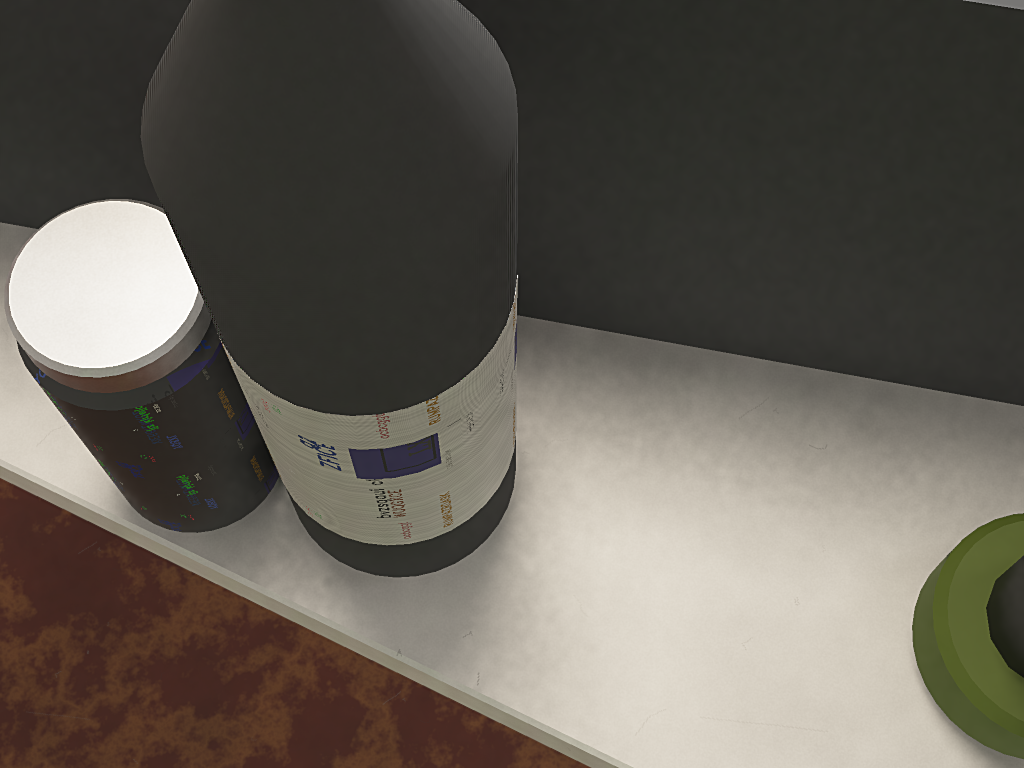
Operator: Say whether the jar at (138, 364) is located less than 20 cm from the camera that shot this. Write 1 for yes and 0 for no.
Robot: 0
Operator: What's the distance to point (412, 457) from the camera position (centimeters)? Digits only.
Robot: 40.7
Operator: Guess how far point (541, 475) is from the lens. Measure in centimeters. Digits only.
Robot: 53.2
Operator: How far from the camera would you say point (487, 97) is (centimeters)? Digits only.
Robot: 30.8
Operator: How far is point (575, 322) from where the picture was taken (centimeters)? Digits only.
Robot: 55.6
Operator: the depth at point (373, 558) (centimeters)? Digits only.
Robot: 49.5
